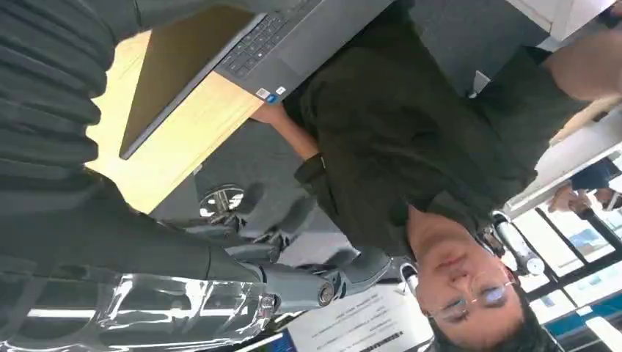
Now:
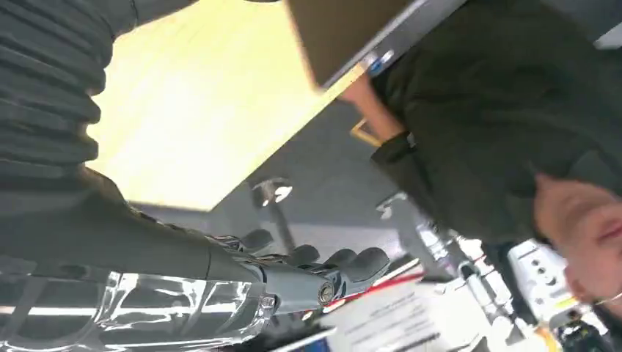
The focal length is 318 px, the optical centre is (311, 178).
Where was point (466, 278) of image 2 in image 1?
[406, 279]
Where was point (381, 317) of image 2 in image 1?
[347, 318]
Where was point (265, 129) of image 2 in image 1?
[175, 154]
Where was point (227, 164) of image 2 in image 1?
[141, 185]
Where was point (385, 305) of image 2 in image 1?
[350, 307]
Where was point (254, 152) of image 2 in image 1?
[168, 174]
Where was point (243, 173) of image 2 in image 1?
[160, 192]
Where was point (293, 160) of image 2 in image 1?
[245, 169]
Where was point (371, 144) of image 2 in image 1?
hidden
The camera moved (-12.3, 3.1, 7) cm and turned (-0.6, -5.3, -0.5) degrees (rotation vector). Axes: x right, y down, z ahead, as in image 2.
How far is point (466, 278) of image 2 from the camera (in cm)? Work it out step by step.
Match in image 1: (406, 279)
Lens distortion: small
Corrected for the turn = (406, 279) rotated by (0.6, 5.3, 0.5) degrees = (438, 280)
Shift in x = 438 - 466 = -28 px
Pixels from centre = 438 - 311 = 127 px
Depth = (focal length * move right - pixels from centre * move ahead) / shift = (318 * (-12.3) - 127 * 7) / (-28) = (-3911.4 - 889) / (-28) = -4800.4 / (-28) = 171.4 cm
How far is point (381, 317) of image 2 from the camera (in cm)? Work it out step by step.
Match in image 1: (347, 318)
Lens distortion: small
Corrected for the turn = (347, 318) rotated by (0.6, 5.3, 0.5) degrees = (376, 317)
Shift in x = 376 - 381 = -5 px, too small to triangulate
Estimated depth: about 704.0 cm
